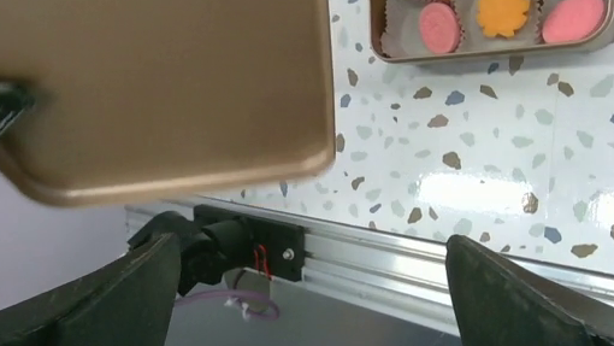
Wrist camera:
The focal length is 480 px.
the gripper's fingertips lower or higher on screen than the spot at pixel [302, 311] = higher
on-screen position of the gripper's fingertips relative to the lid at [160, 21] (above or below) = below
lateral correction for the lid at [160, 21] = left
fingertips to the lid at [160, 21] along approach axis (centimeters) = 11.3
